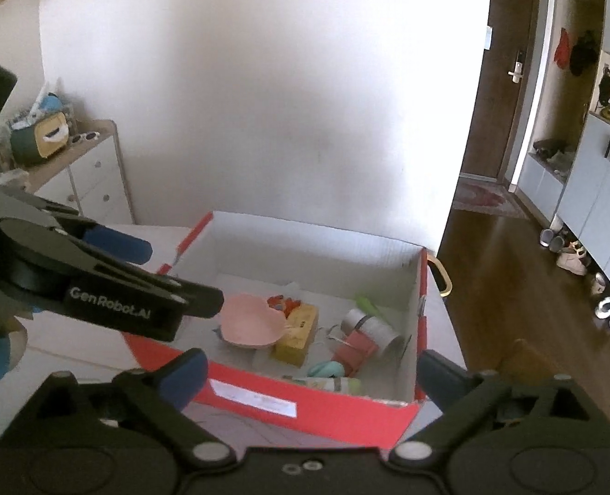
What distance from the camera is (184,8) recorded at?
86.9 centimetres

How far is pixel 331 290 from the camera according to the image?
1.528 ft

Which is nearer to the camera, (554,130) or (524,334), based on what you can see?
(524,334)

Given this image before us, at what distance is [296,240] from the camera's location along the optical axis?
43.4 cm

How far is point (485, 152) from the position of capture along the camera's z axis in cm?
258.2

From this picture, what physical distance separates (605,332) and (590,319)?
12.4 centimetres

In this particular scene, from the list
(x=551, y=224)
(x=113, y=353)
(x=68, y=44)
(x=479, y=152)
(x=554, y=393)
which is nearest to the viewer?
(x=554, y=393)

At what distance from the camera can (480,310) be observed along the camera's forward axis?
1.499m

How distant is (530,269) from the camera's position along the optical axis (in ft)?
5.760

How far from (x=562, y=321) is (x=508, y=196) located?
1404 millimetres

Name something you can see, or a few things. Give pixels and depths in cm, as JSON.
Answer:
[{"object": "silver roll", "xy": [369, 325], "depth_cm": 37.6}, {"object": "red cardboard box", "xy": [321, 408], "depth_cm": 25.9}, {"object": "yellow box", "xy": [298, 334], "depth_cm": 37.6}, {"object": "pink heart-shaped dish", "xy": [252, 320], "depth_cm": 36.7}]

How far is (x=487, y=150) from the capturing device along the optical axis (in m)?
2.569

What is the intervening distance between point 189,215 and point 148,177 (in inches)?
9.27

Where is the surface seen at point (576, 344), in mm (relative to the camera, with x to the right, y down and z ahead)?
(1373, 461, 1277)

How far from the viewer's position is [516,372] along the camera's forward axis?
0.389m

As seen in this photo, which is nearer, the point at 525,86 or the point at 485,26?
the point at 485,26

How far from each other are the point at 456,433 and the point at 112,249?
231 millimetres

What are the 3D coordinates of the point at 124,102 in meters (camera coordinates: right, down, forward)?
(-0.670, -0.550, 1.066)
